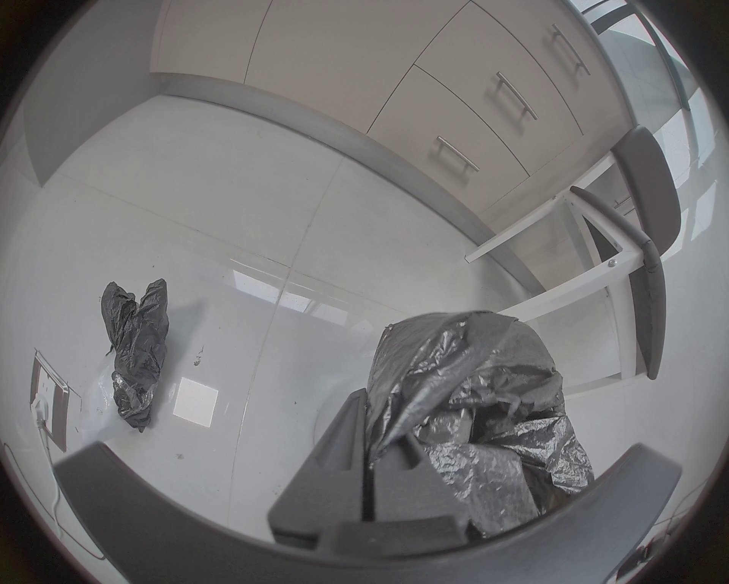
(1) quick check: pixel (184, 306) or pixel (272, 187) closer to cam?
Solution: pixel (184, 306)
(2) quick check: pixel (406, 447) or pixel (291, 346) closer to cam?
Solution: pixel (406, 447)
(3) quick check: pixel (381, 170) or pixel (194, 270) closer to cam?
Solution: pixel (194, 270)
(4) Find the depth of pixel (265, 318). Roughly is fine. Spell it out.
Solution: twenty-seven centimetres
